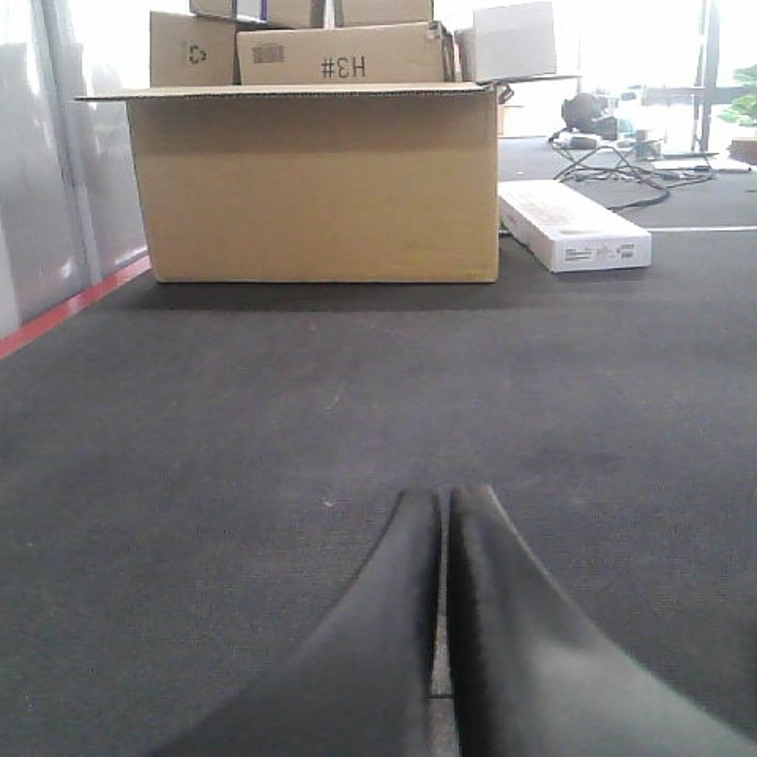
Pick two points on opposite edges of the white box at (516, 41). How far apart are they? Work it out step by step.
True size ≈ 10.9 cm
Endpoints: (459, 49), (555, 36)
Size in the image = √((555 − 459)² + (49 − 36)²) = 97 px
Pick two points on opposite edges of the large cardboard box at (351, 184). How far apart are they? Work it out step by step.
True size ≈ 45.4 cm
Endpoints: (139, 187), (495, 182)
Size in the image = √((495 − 139)² + (187 − 182)²) = 356 px
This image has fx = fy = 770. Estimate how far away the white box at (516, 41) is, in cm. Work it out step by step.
Distance from the camera = focal length × true size ÷ size in the image = 770 × 10.9 ÷ 97 = 86.5 cm
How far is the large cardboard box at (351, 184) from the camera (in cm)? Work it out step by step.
Distance from the camera = focal length × true size ÷ size in the image = 770 × 45.4 ÷ 356 = 98.2 cm
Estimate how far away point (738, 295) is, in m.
0.93
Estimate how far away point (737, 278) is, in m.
1.01
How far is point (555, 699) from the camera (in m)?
0.07
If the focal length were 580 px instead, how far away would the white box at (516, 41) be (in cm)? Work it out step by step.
Distance from the camera = focal length × true size ÷ size in the image = 580 × 10.9 ÷ 97 = 65.2 cm
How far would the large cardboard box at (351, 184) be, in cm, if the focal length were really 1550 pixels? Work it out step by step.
Distance from the camera = focal length × true size ÷ size in the image = 1550 × 45.4 ÷ 356 = 197.7 cm
